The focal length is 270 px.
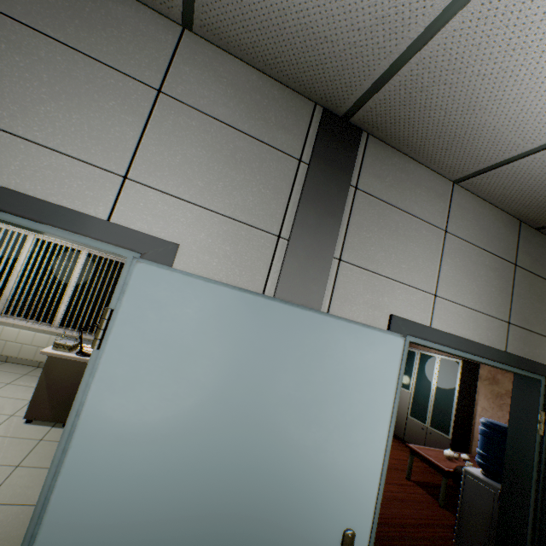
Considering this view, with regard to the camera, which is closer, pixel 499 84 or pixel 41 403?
pixel 499 84

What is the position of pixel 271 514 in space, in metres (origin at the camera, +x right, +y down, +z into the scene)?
(-0.01, 1.10, 1.24)

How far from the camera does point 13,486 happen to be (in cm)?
238

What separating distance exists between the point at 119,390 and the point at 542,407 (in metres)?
3.13

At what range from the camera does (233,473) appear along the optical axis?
1.22 metres

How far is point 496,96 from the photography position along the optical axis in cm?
135

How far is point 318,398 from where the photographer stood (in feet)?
4.45

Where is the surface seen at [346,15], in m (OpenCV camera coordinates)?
(0.32, -1.11, 1.18)

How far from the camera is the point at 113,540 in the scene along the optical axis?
108 cm

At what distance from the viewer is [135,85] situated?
4.39 feet

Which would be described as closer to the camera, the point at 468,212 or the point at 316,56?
the point at 316,56

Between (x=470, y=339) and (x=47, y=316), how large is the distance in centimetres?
678

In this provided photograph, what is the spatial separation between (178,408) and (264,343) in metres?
0.46

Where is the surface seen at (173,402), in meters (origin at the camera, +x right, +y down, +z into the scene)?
(-0.43, 0.56, 1.18)

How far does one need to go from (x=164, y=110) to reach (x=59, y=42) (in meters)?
0.50

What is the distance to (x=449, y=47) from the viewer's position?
3.92 feet

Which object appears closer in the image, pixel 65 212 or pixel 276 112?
pixel 65 212

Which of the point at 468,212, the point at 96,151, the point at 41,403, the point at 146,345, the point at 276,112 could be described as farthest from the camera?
the point at 41,403

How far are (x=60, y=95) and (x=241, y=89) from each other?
87 cm

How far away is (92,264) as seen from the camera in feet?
18.6

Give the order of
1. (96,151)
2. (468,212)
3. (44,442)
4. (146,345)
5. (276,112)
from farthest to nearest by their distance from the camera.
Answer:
(44,442) → (468,212) → (276,112) → (96,151) → (146,345)

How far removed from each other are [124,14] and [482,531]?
457 centimetres

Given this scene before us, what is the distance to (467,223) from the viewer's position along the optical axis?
2.10 m
